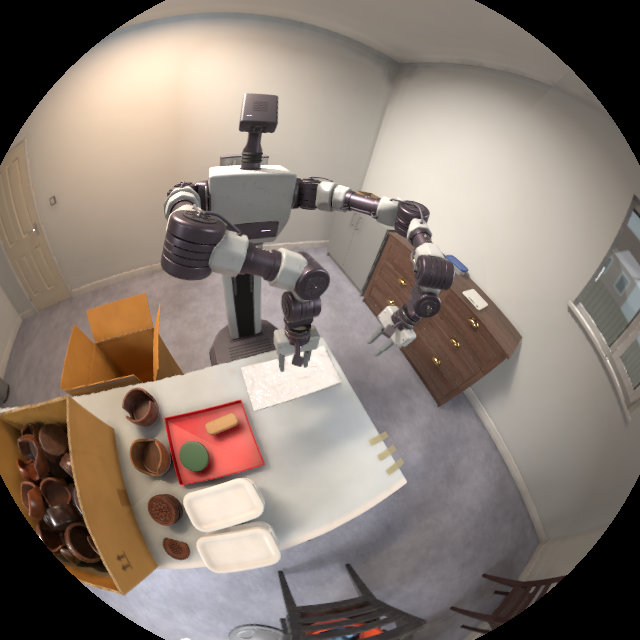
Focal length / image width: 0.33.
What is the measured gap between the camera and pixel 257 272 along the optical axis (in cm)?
35.1

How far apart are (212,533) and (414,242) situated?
2.873ft

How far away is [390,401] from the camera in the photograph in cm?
148.0

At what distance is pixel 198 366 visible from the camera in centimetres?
134.7

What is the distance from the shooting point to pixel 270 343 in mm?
1324

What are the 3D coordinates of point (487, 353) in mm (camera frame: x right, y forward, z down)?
(1065, 1059, 213)

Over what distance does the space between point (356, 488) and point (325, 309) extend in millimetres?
1628

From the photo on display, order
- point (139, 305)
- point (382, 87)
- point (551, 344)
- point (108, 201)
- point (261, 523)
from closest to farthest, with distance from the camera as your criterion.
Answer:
point (261, 523), point (139, 305), point (551, 344), point (108, 201), point (382, 87)

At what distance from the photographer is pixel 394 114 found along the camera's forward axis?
4.723ft

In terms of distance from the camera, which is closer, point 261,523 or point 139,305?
point 261,523

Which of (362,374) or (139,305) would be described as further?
(362,374)

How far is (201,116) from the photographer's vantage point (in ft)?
3.278

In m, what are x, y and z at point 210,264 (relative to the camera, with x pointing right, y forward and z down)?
(-0.170, 0.295, -0.086)

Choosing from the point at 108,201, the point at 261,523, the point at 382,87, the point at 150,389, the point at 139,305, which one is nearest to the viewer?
the point at 261,523

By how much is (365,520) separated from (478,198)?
2383 mm

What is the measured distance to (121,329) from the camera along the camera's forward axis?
75.7 cm

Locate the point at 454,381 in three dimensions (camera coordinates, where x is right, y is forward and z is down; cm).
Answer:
(98.8, 131.5, 45.2)

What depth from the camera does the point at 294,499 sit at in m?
0.420

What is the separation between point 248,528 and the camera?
0.896 ft

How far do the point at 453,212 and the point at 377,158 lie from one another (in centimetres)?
116.7

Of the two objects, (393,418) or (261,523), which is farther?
(393,418)

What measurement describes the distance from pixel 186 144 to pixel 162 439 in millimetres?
2094

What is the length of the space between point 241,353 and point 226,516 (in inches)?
40.04
